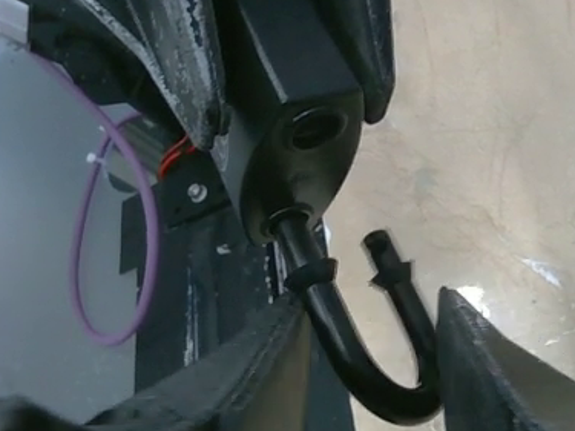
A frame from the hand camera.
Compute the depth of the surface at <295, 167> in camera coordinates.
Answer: approx. 12.1 centimetres
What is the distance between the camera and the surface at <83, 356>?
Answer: approx. 44.9 centimetres
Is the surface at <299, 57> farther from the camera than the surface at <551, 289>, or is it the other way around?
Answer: the surface at <551, 289>
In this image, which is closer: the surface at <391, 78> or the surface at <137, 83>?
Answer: the surface at <391, 78>
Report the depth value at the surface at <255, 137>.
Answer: approx. 11.3 centimetres
